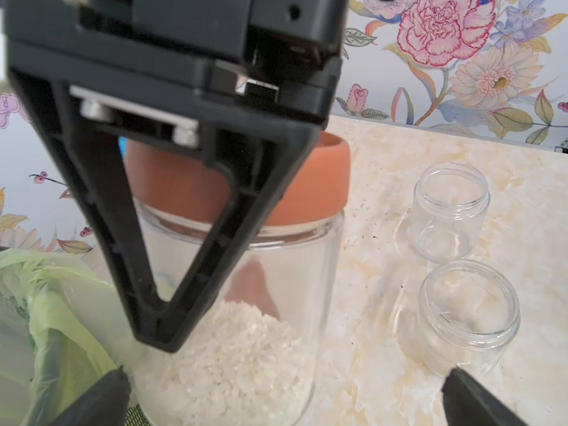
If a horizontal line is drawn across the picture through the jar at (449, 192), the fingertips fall below it.
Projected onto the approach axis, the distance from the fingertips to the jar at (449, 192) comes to 300 millimetres.
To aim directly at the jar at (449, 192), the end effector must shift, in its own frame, down.
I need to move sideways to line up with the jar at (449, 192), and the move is 201 millimetres right.
